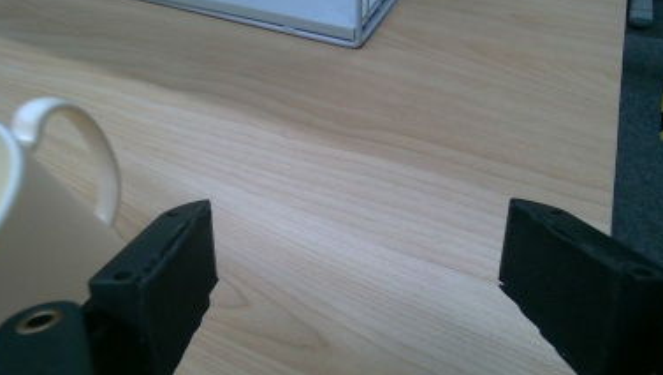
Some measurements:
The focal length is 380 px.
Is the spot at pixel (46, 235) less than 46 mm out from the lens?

no

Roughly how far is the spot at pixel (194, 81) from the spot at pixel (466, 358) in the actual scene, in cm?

~24.2 cm

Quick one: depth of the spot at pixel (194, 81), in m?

~0.272 m

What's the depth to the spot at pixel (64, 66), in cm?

~29.1 cm

